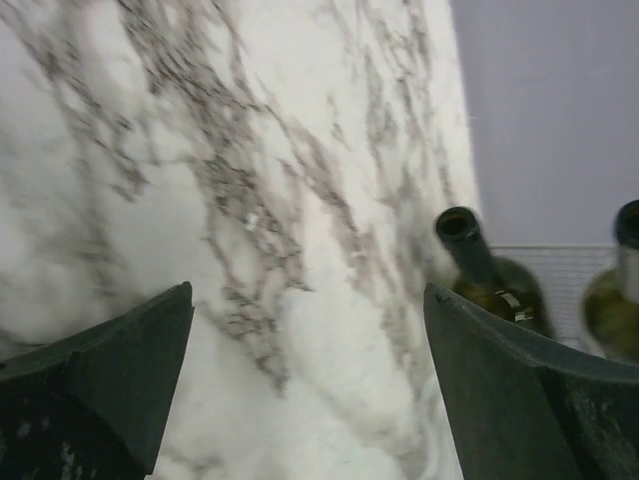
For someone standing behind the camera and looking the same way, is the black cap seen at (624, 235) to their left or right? Right
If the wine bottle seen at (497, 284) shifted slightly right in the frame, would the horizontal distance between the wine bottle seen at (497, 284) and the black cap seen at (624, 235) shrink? Yes
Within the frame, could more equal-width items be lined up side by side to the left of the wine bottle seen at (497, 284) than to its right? Yes
